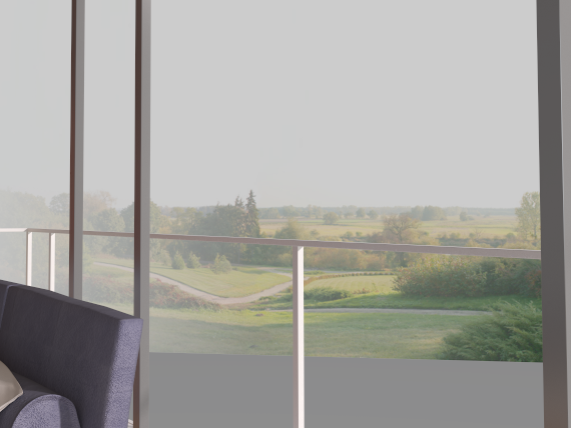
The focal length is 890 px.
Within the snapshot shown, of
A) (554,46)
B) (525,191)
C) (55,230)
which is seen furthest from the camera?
(525,191)

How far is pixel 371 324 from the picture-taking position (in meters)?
22.2

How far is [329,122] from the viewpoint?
2226 cm

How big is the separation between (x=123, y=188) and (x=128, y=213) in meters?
0.66

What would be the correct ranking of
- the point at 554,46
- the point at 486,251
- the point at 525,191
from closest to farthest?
1. the point at 554,46
2. the point at 486,251
3. the point at 525,191

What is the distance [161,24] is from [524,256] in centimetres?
2089

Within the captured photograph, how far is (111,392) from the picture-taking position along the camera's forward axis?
2085mm

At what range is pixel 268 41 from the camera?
2235 centimetres

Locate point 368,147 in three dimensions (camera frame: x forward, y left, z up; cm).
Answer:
(2221, -203, 166)

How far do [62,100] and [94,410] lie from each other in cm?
2155

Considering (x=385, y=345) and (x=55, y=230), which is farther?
(x=385, y=345)

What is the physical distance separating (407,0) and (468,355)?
879 cm

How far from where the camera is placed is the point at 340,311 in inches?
876

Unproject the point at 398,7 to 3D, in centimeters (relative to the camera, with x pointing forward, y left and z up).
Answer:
(2216, -279, 514)

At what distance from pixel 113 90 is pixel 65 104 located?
4.39ft

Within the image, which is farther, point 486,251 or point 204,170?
point 204,170

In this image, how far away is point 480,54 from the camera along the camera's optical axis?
868 inches

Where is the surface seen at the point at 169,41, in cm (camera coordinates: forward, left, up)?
(2252, 297, 445)

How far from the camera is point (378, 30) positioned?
2218 cm

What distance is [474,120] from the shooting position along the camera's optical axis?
22.0 meters

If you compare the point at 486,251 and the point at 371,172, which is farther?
the point at 371,172

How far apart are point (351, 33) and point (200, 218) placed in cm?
598

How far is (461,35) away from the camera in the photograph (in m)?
22.1
